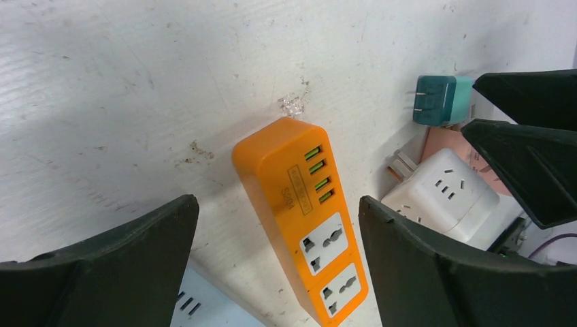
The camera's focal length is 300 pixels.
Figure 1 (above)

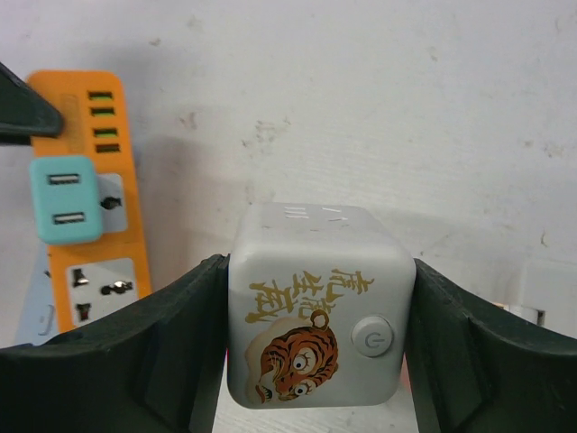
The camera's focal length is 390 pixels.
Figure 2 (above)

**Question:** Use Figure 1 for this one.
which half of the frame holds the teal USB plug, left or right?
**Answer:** right

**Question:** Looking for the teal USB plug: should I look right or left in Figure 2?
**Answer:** left

